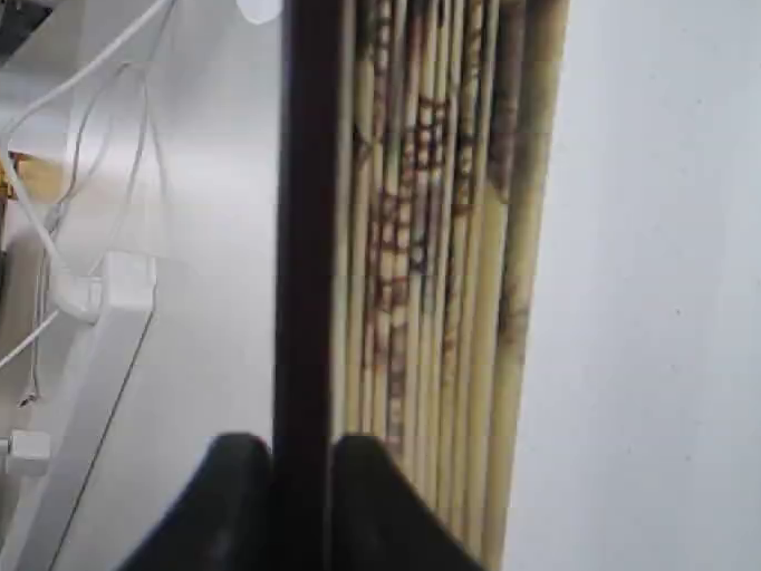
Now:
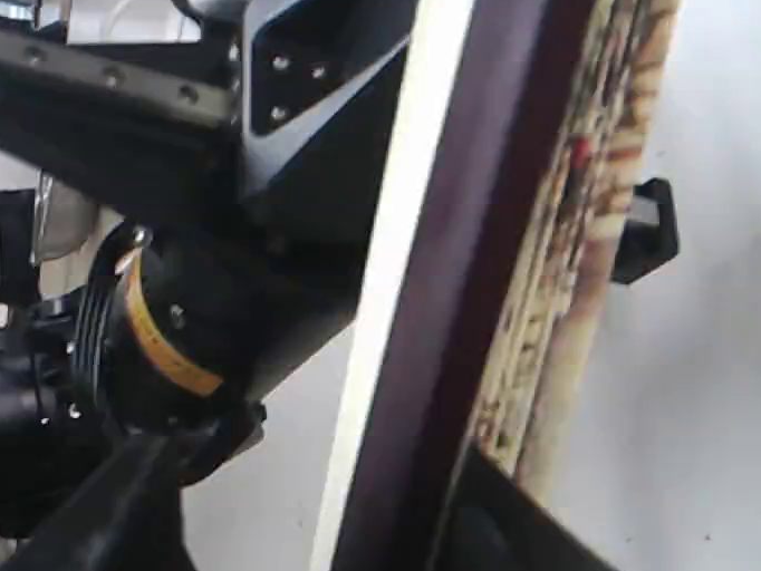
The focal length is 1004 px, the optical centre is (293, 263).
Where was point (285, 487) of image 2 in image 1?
hidden
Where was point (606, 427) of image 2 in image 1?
hidden
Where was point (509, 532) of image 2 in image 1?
on the gripper
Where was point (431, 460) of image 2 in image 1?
on the gripper
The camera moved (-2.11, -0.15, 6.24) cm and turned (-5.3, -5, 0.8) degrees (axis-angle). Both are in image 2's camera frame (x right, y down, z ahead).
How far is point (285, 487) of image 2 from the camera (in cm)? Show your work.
In image 1: hidden, so can't triangulate
Estimated depth ≈ 52.2 cm
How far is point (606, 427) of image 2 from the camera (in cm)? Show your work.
In image 1: hidden, so can't triangulate
Estimated depth ≈ 28.8 cm
